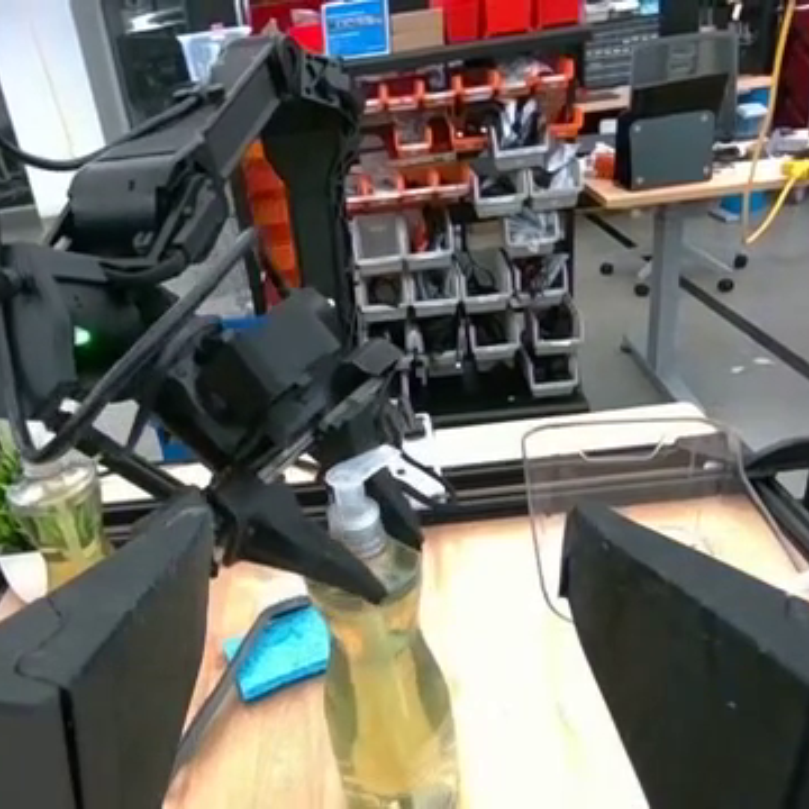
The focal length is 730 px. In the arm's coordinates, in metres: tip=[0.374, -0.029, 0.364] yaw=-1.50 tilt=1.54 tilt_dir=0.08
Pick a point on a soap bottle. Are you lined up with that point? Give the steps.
Soap bottle: at (385, 686)
Where the gripper would land if lowered vertically: below the picture
Gap right in the picture ≈ -0.007 m
Gap up in the picture ≈ 0.198 m
Picture right, in the arm's axes = (cos(yaw), sin(yaw)) = (cos(-1.50), sin(-1.50)) = (0.071, -0.997)
Picture up, in the arm's axes = (-sin(yaw), cos(yaw)) = (0.997, 0.071)
Move = gap right × picture right + gap up × picture up = -0.007 × (0.071, -0.997) + 0.198 × (0.997, 0.071) = (0.197, 0.021) m
New position = tip + move = (0.374, -0.029) + (0.197, 0.021) = (0.571, -0.008) m
Length of the move = √(0.197² + 0.021²) = 0.198 m
Lined up (within 0.02 m)? 0.198 ≥ 0.02, so no
